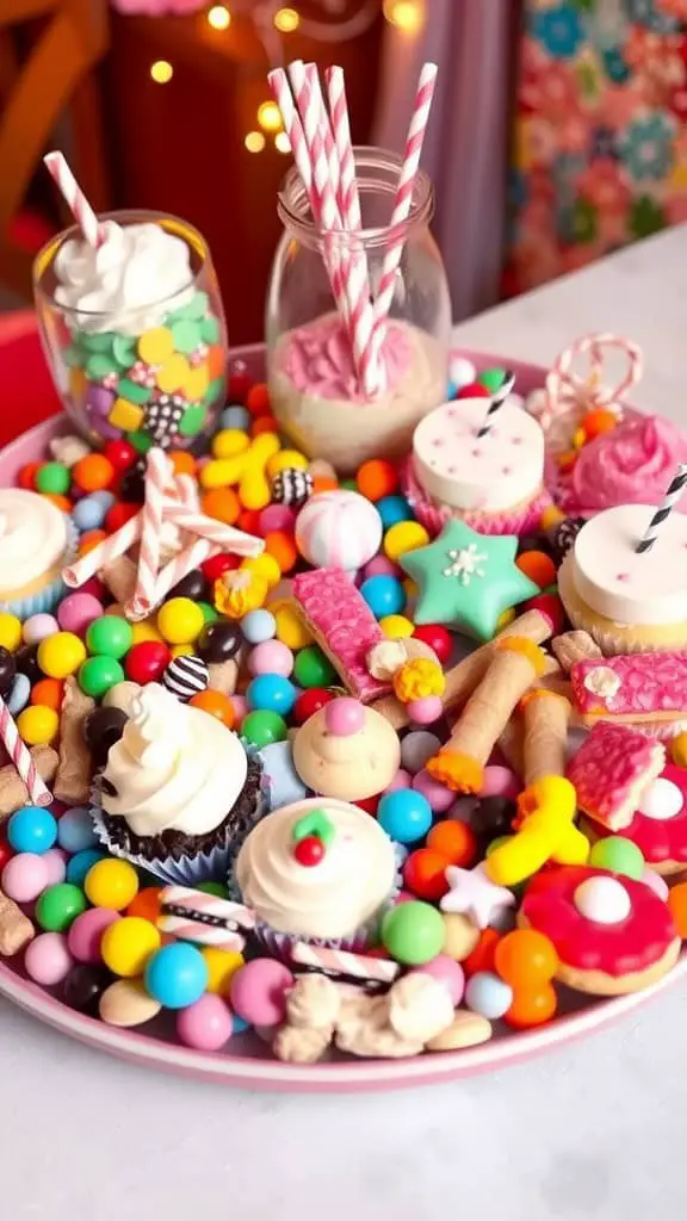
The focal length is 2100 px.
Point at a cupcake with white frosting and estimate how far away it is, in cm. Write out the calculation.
Position in the image: (177, 791)
Opposite edges: (154, 682), (191, 882)
Span in the image = √((191 − 154)² + (882 − 682)²) = 203 px
Actual span ≈ 7.4 cm
Depth = focal length × actual span / span in the image = 2100 × 7.4 / 203 = 76.6 cm
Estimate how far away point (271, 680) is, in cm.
83.4
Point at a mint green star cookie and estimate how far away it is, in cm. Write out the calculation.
Position in the image: (468, 578)
Opposite edges: (401, 566), (538, 593)
Span in the image = √((538 − 401)² + (593 − 566)²) = 140 px
Actual span ≈ 5.7 cm
Depth = focal length × actual span / span in the image = 2100 × 5.7 / 140 = 85.5 cm
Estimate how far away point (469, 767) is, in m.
0.781
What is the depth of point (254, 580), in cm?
87.0
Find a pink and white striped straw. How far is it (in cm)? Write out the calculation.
Position in the image: (402, 200)
Opposite edges: (376, 357), (429, 63)
Span in the image = √((429 − 376)² + (357 − 63)²) = 299 px
Actual span ≈ 12.3 cm
Depth = focal length × actual span / span in the image = 2100 × 12.3 / 299 = 86.4 cm
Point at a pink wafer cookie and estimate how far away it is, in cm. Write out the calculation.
Position in the image: (341, 626)
Opposite edges: (313, 569), (376, 699)
Span in the image = √((376 − 313)² + (699 − 569)²) = 144 px
Actual span ≈ 5.7 cm
Depth = focal length × actual span / span in the image = 2100 × 5.7 / 144 = 83.1 cm
